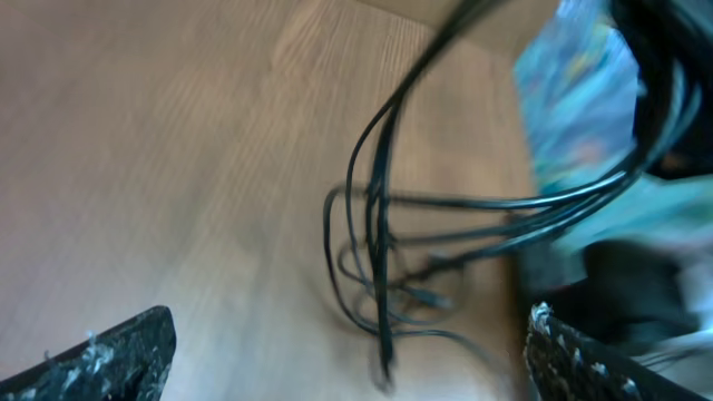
Query: i need the depth for the spot at (517, 27)
No need to be exact.
Result: about 69 centimetres
Query: Distance from camera to the spot at (335, 77) minus distance to the spot at (408, 334): what is it? No need to be exact.
Result: about 18 centimetres
Query: If I'm looking through this camera, how far away is the spot at (80, 263)? No need to be exact.
Result: about 32 centimetres
Query: i need the depth for the spot at (111, 65)
No need to be exact.
Result: about 45 centimetres
